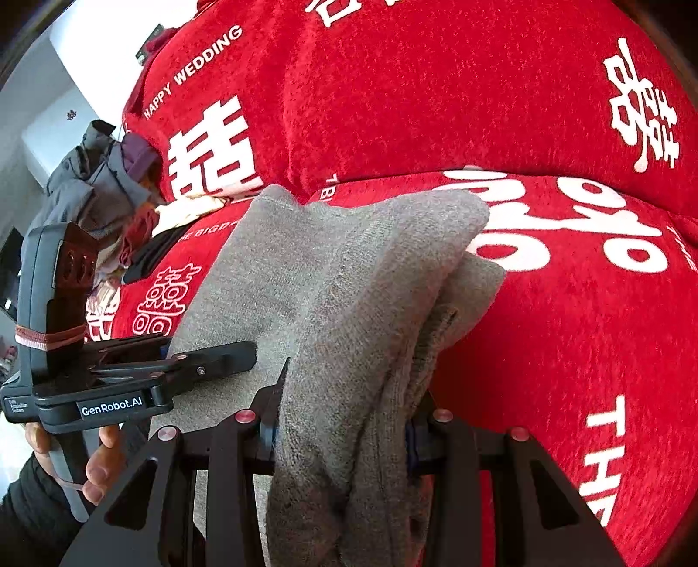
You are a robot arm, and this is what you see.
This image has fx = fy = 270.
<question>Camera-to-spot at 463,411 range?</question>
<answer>The spot at 463,411 sits 16.3 centimetres from the camera.</answer>
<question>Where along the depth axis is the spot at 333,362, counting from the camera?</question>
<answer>The distance between the lens and the spot at 333,362 is 8.3 centimetres.</answer>
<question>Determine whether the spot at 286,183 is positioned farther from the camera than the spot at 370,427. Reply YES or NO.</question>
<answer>YES.</answer>
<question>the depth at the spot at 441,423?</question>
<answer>Seen from the camera, the spot at 441,423 lies at a depth of 7.7 centimetres.</answer>
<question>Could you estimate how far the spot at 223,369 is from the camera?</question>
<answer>In camera coordinates, the spot at 223,369 has a depth of 14.0 centimetres.</answer>
